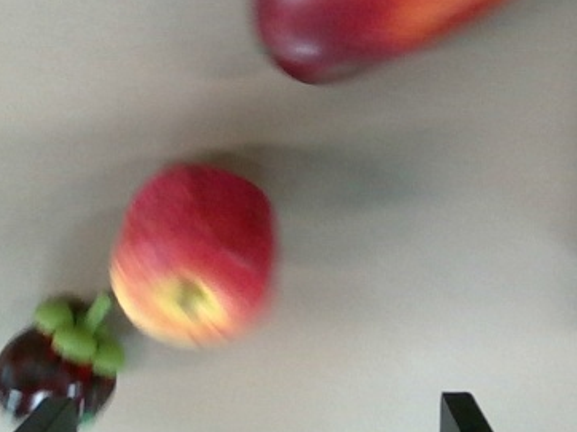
Operator: From the tips of the fingers, how far forward along the approach axis is the apple @ (196, 252)?
Robot: Around 74 mm to go.
Operator: Question for the scene: gripper goes 300 mm ahead in its facing direction — is the small dark mangosteen @ (59, 365) still beyond it?
Robot: No.
Operator: Need the left-right offset of the small dark mangosteen @ (59, 365) wrt the fingertips.
Robot: Probably 110 mm left.
Operator: Does the end effector need a leftward or rightward shift to align with the apple @ (196, 252)?
Robot: Left for the apple @ (196, 252).
